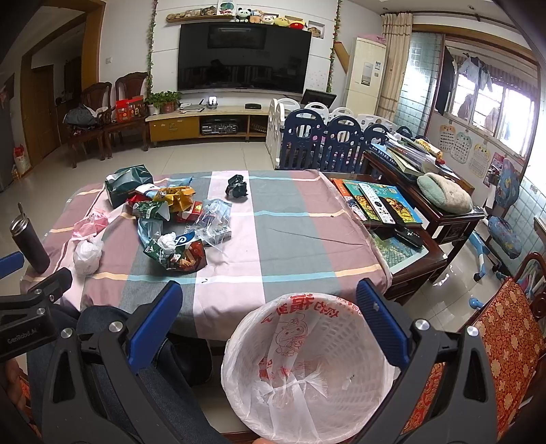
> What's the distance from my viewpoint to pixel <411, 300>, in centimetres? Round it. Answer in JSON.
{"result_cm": 89}
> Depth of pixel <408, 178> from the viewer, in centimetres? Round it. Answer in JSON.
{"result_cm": 68}
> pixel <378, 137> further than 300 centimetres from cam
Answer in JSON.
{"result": false}
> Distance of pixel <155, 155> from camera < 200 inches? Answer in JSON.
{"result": true}
